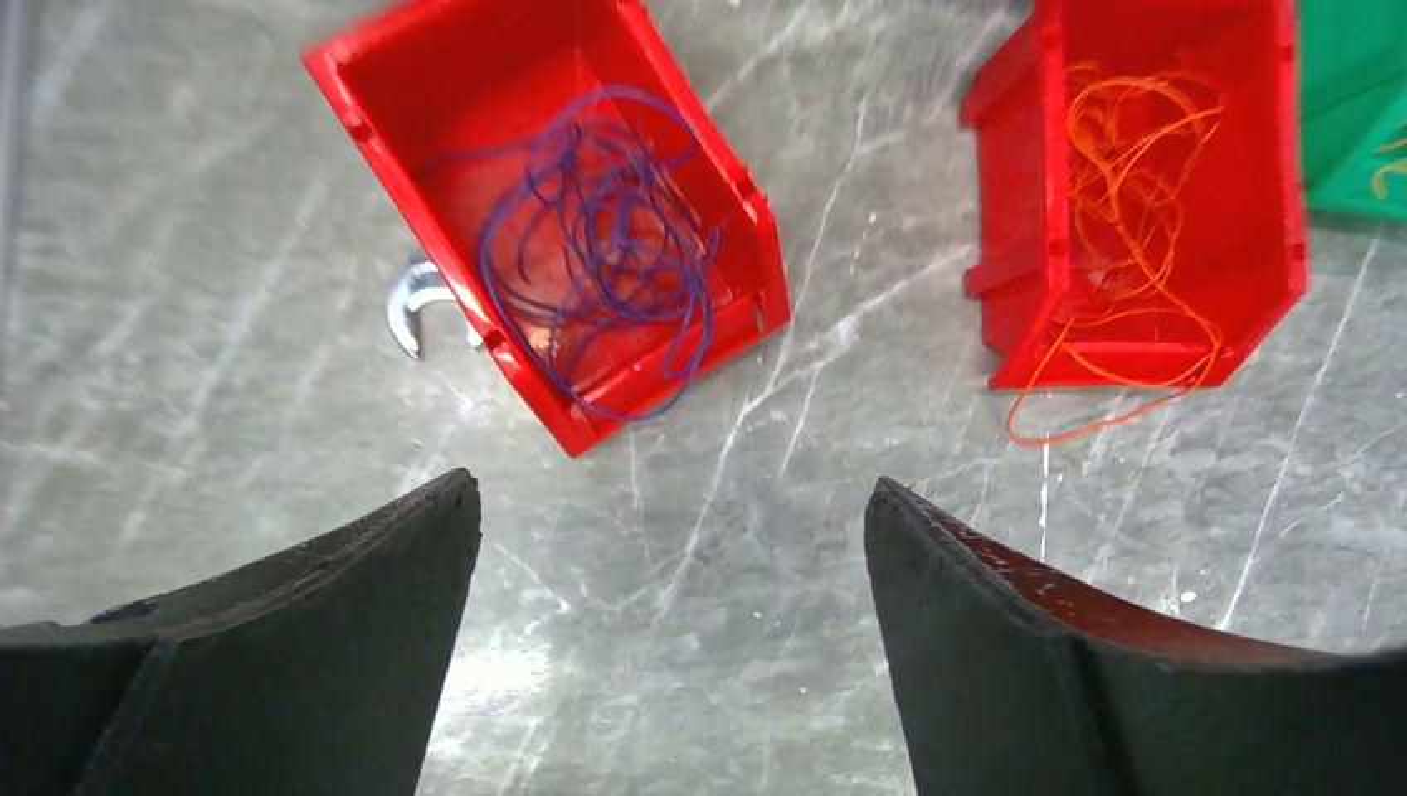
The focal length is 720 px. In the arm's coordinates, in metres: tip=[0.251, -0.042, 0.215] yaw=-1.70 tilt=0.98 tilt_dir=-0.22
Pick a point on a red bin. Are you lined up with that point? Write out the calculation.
Red bin: pixel (1223, 40)
Spot straight below the gripper: (635, 475)
Error right in the image ≈ 0.268 m
Error up in the image ≈ 0.205 m
Image right, in the arm's axes = (cos(yaw), sin(yaw)) = (cos(-1.70), sin(-1.70)) = (-0.129, -0.992)
Image up, in the arm's axes = (-sin(yaw), cos(yaw)) = (0.992, -0.129)
Move = error right × image right + error up × image up = 0.268 × (-0.129, -0.992) + 0.205 × (0.992, -0.129) = (0.169, -0.292) m
New position = tip + move = (0.251, -0.042) + (0.169, -0.292) = (0.420, -0.334) m
Length of the move = √(0.169² + (-0.292)²) = 0.337 m
Lined up (within 0.02 m)? 0.337 ≥ 0.02, so no
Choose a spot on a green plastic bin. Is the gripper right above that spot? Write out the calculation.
Green plastic bin: pixel (1369, 67)
Spot straight below the gripper: (635, 475)
Error right in the image ≈ 0.347 m
Error up in the image ≈ 0.200 m
Image right, in the arm's axes = (cos(yaw), sin(yaw)) = (cos(-1.70), sin(-1.70)) = (-0.129, -0.992)
Image up, in the arm's axes = (-sin(yaw), cos(yaw)) = (0.992, -0.129)
Move = error right × image right + error up × image up = 0.347 × (-0.129, -0.992) + 0.200 × (0.992, -0.129) = (0.154, -0.370) m
New position = tip + move = (0.251, -0.042) + (0.154, -0.370) = (0.405, -0.412) m
Length of the move = √(0.154² + (-0.370)²) = 0.401 m
Lined up (within 0.02 m)? 0.401 ≥ 0.02, so no
